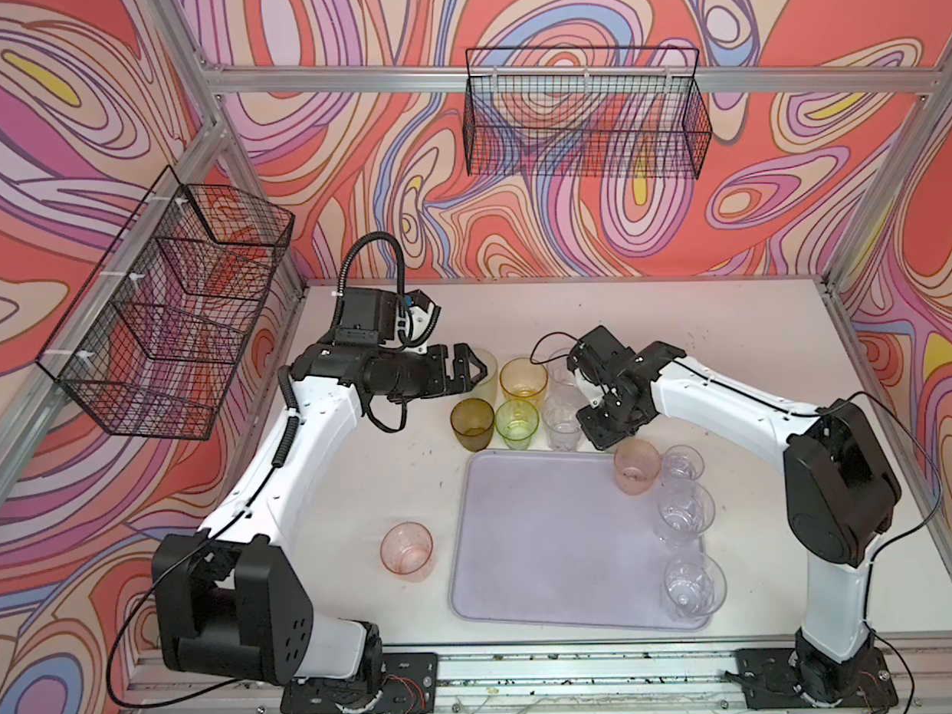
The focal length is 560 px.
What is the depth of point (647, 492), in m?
0.913
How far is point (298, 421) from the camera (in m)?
0.514
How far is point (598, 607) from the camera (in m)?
0.817
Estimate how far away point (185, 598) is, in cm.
41.6
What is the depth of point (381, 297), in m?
0.660
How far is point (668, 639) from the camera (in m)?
0.793
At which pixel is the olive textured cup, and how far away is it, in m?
(473, 419), 0.975 m
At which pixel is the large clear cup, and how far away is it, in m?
(694, 588), 0.825 m
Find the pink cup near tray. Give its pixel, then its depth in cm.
(406, 550), 86.1 cm
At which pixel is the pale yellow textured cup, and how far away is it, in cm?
(487, 389), 94.5 cm
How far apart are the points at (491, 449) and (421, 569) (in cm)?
24.8
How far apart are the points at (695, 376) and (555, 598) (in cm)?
41.8
